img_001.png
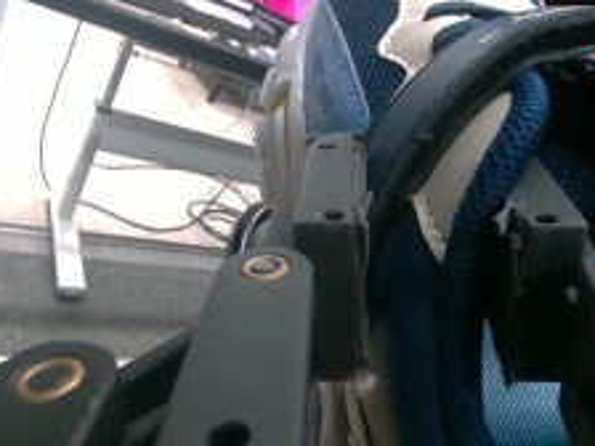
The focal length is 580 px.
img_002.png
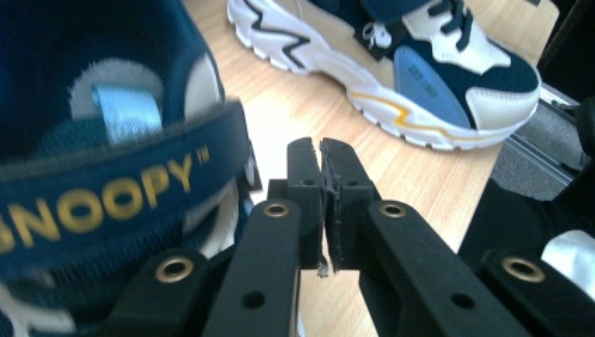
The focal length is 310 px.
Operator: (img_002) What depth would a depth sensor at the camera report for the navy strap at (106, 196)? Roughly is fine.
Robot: That's 6 centimeters.
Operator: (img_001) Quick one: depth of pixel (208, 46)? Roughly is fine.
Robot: The camera is 107 centimeters from pixel (208, 46).
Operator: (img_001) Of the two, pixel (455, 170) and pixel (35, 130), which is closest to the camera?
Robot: Pixel (455, 170), I think.
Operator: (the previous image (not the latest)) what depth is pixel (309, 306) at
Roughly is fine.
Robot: About 7 centimeters.
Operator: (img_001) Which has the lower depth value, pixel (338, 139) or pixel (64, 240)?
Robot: The nearer one is pixel (338, 139).
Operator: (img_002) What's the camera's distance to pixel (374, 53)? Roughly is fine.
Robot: Pixel (374, 53) sits about 18 centimeters away.
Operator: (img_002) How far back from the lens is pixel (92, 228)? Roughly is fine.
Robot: 6 centimeters.
